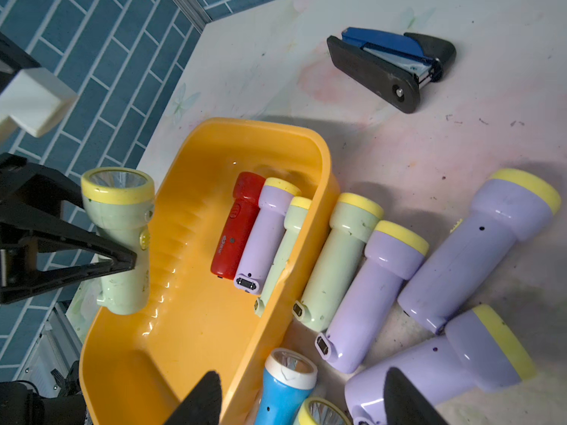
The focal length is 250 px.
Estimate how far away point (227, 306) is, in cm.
32.2
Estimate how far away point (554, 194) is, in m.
0.17
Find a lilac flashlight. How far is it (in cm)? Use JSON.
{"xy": [396, 250], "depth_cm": 20.1}
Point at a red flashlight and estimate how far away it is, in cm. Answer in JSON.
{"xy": [250, 182], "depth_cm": 30.3}
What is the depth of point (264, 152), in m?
0.33
